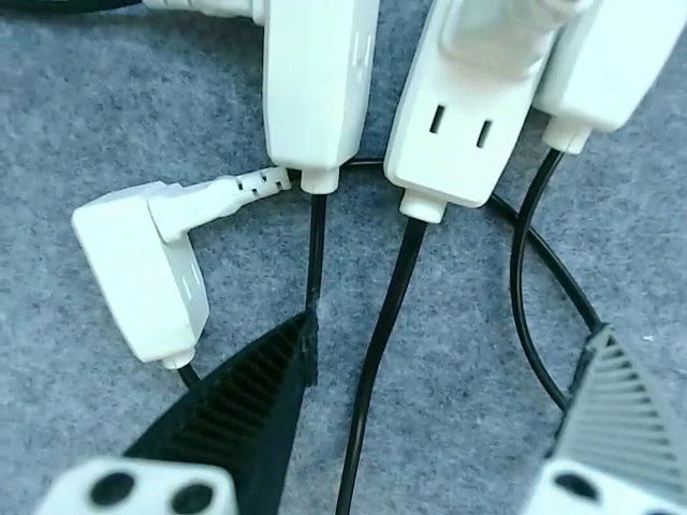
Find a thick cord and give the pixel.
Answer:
(382, 322)

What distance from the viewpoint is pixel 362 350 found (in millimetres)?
165

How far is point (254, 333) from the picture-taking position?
167mm

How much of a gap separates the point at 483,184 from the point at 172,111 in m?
0.091

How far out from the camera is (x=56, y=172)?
15.3 centimetres

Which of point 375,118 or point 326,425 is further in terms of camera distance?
point 326,425

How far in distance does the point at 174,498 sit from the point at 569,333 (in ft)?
0.425

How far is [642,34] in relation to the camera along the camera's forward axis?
0.100 metres

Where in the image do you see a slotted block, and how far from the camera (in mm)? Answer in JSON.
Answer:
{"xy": [457, 128], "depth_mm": 116}

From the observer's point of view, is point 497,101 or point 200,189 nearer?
point 497,101

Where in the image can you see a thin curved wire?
(517,279)

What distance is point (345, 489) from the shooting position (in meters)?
0.181

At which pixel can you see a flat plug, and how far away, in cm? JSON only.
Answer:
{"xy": [141, 268], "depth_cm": 13.2}

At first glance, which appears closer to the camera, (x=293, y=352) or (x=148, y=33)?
(x=293, y=352)

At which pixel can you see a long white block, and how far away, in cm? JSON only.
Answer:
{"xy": [317, 87], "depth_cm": 10.9}

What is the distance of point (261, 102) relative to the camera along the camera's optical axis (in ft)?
0.459

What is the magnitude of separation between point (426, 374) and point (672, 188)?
0.093 m

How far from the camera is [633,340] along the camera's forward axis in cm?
15.5

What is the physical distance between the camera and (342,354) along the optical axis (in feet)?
0.546

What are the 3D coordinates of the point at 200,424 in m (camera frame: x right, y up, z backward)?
(-0.026, -0.030, -0.089)

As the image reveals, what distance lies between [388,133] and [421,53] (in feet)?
0.095

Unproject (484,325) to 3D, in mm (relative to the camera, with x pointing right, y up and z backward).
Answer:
(46, -22, -158)
